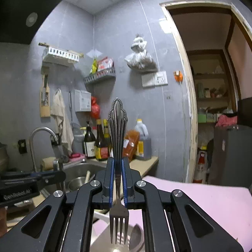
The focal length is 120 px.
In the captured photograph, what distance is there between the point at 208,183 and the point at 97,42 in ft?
7.004

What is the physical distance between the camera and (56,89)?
674 mm

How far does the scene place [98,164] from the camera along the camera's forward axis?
2.213 ft

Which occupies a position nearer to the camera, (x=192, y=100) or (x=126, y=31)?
(x=192, y=100)

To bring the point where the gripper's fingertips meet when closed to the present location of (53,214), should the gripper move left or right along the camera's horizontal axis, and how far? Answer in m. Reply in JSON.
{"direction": "left", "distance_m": 0.028}

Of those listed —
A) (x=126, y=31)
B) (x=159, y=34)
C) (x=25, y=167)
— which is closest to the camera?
(x=25, y=167)

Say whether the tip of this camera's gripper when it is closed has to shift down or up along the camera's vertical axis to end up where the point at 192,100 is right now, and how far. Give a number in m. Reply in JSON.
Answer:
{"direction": "up", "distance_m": 0.191}

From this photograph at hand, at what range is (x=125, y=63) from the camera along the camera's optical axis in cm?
79.6

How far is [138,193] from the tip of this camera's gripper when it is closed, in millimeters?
59

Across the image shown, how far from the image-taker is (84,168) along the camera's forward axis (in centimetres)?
69.1

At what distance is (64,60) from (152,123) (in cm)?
71.8

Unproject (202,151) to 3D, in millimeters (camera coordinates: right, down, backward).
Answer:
(1123, 356, -1446)

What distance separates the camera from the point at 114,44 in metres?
0.828

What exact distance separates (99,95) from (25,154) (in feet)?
2.344

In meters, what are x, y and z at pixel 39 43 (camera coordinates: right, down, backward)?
(-0.485, -0.496, -0.427)

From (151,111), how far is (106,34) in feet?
2.741

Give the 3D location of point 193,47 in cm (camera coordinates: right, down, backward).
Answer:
(114.8, -130.4, -142.3)

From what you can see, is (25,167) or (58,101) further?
(58,101)

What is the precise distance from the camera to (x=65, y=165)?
2.072ft

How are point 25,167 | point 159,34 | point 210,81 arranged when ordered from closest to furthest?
point 25,167, point 159,34, point 210,81

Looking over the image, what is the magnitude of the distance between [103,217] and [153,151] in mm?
644

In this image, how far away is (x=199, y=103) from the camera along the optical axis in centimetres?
159.5

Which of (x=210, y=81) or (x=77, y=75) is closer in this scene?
(x=77, y=75)

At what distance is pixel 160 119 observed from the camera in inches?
28.17

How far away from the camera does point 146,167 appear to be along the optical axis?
58.8cm

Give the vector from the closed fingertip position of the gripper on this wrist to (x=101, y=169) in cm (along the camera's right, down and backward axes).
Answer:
(-12.6, 20.7, -51.5)

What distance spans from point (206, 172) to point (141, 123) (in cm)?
133.9
